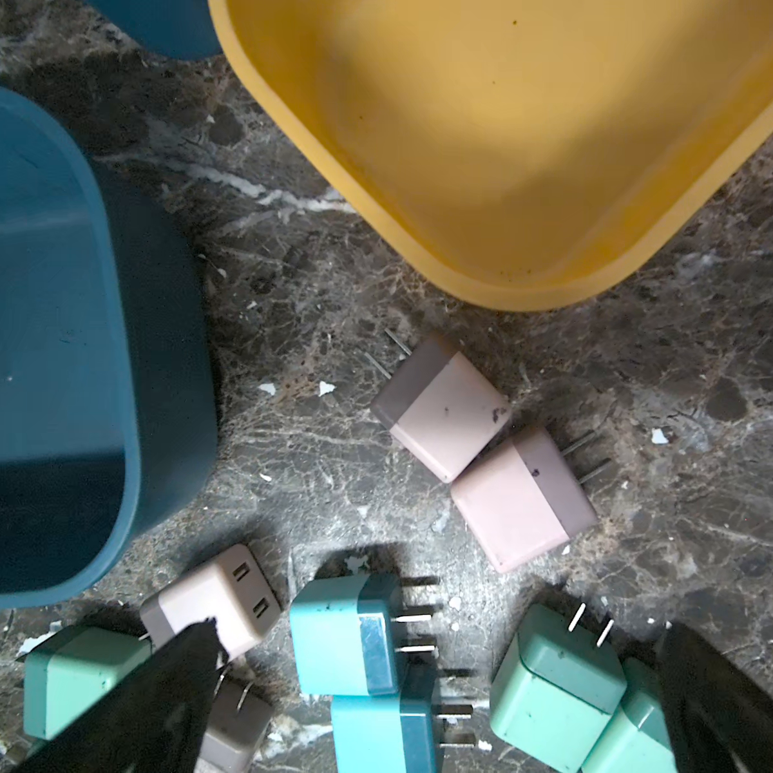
Operator: After a 10 centimetres push forward along its pointing axis, is the end effector still shy of the pinkish beige plug at (518, 497)?
Robot: No
Operator: Are the gripper and the yellow bin at (527, 135) aligned to within 4 centimetres?
Robot: No
Operator: Determine the axial distance between the fingertips and the yellow bin at (527, 135).
Robot: 14.7 centimetres
Operator: How far is the teal bin at (8, 457) from where the fingertips are?
Robot: 25.0 centimetres
Operator: For alignment with the pinkish beige plug at (518, 497), is a left correction of the hand required?
Robot: No
